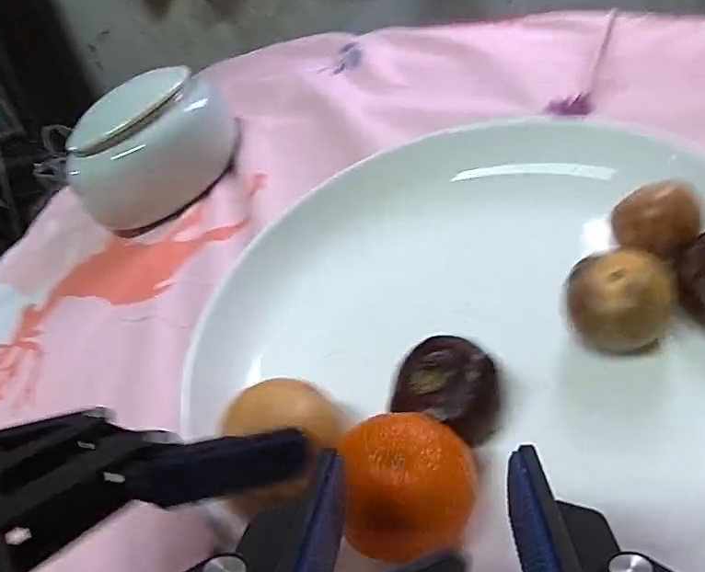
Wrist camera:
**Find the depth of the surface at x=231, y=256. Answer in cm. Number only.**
33.2

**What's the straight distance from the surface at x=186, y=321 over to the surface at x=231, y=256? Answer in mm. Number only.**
51

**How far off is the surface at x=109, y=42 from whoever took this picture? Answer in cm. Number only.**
131.5

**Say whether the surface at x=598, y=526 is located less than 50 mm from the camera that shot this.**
no

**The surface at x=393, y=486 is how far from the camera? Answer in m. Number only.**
0.153

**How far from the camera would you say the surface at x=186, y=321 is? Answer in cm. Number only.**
30.3

